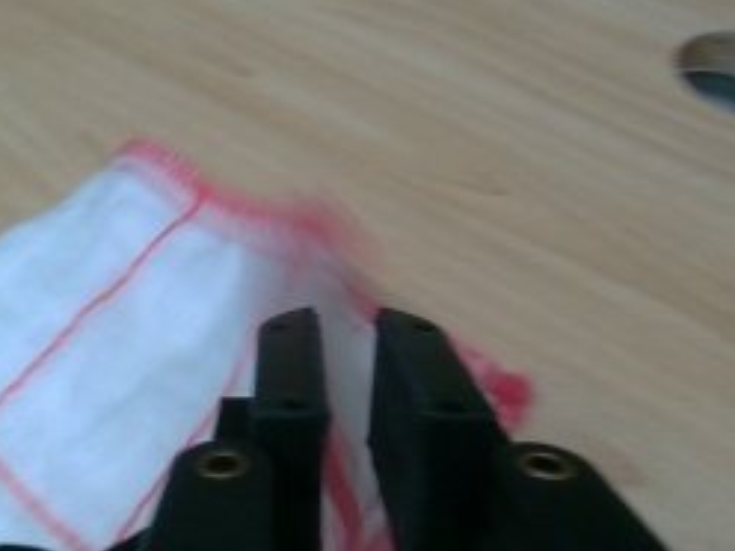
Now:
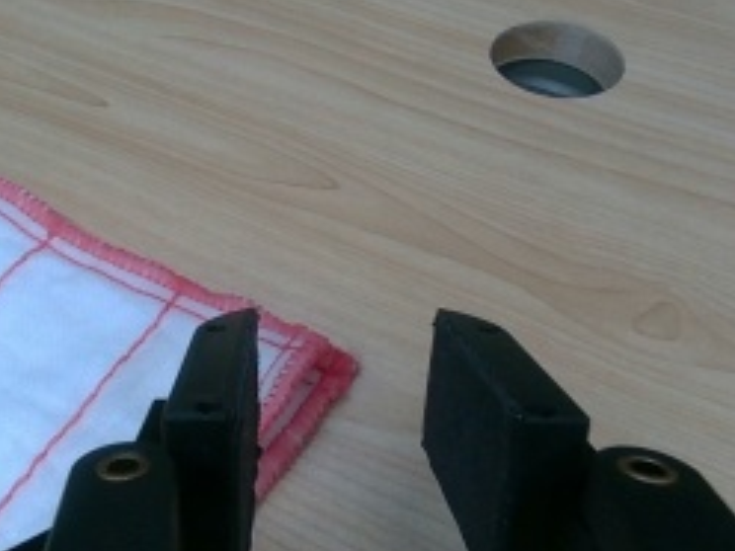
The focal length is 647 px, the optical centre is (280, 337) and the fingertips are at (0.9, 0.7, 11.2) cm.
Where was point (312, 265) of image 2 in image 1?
[479, 275]
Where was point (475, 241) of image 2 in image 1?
[660, 271]
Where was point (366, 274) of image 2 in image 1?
[538, 292]
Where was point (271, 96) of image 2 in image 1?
[431, 83]
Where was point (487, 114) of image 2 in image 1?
[672, 129]
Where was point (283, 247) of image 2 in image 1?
[446, 252]
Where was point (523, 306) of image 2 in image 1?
[716, 352]
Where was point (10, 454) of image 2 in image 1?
[150, 447]
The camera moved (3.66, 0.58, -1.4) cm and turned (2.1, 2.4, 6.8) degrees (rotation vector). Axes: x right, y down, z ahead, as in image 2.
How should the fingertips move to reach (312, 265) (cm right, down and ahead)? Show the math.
Match in image 1: (479, 275)
Lens distortion: small
With the camera's turn undone = (479, 275) rotated by (-2.1, -2.4, -6.8) degrees = (442, 278)
Shift in x = 442 - 312 = 130 px
Pixels from centre = 442 - 280 = 162 px
Depth = (focal length * move right - pixels from centre * move ahead) / shift = (647 * 3.66 - 162 * (-1.4)) / 130 = (2368.02 - (-226.8)) / 130 = 2594.82 / 130 = 20.0 cm
Right of the camera = (x - centre x) * depth / focal length = (312 - 280) * 20.0 / 647 = 1.0 cm
Down from the camera = (y - centre y) * depth / focal length = (265 - 337) * 20.0 / 647 = -2.2 cm
From the fingertips = (right, down, depth) - fingertips = (1.0, -2.2, 20.0) - (0.9, 0.7, 11.2) = (0.1, -2.9, 8.8) cm
If I closed now, would that point be between the fingertips? no
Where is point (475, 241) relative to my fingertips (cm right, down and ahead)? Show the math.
Match in image 1: (660, 271)
Lens distortion: small
With the camera's turn undone = (660, 271) rotated by (-2.1, -2.4, -6.8) degrees = (614, 254)
Shift in x = 614 - 475 = 139 px
Pixels from centre = 614 - 280 = 334 px
Depth = (focal length * move right - pixels from centre * move ahead) / shift = (647 * 3.66 - 334 * (-1.4)) / 139 = (2368.02 - (-467.6)) / 139 = 2835.62 / 139 = 20.4 cm
Right of the camera = (x - centre x) * depth / focal length = (475 - 280) * 20.4 / 647 = 6.1 cm
Down from the camera = (y - centre y) * depth / focal length = (241 - 337) * 20.4 / 647 = -3.0 cm
From the fingertips = (right, down, depth) - fingertips = (6.1, -3.0, 20.4) - (0.9, 0.7, 11.2) = (5.2, -3.7, 9.2) cm
If I closed now, would that point be between the fingertips? no
